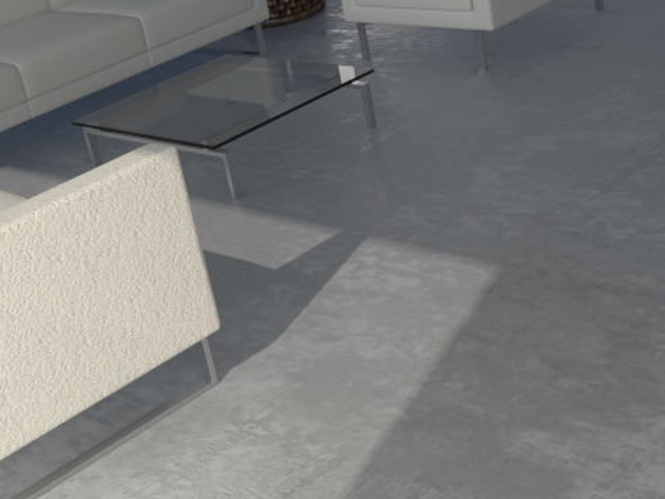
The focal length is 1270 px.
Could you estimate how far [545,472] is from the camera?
7.78 ft

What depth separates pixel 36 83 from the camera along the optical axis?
15.2 feet

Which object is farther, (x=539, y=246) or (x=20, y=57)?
(x=20, y=57)

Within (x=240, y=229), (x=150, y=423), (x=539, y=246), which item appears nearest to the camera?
(x=150, y=423)

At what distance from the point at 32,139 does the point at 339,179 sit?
158cm

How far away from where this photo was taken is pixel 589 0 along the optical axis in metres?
5.31

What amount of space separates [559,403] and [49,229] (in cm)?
108

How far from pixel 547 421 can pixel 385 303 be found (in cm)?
70

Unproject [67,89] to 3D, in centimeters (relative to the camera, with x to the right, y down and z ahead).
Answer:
(-99, -60, 476)

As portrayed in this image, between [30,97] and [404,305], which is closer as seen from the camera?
[404,305]

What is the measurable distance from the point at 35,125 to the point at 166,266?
2674 mm

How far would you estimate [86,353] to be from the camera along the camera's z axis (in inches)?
101

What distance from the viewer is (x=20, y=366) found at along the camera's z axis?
8.09ft

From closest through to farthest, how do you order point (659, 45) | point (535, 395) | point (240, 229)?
point (535, 395)
point (240, 229)
point (659, 45)

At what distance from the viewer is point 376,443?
2.56 m

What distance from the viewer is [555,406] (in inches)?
101

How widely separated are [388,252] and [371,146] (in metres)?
0.86

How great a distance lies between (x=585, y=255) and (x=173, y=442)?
115cm

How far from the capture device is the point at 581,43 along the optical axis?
479cm

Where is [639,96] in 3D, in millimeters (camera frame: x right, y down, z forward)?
(995, -493, 4151)

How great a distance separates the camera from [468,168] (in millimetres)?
3856

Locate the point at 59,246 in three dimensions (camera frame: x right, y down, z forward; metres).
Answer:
(-0.54, -0.01, 2.48)

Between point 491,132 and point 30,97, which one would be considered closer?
point 491,132
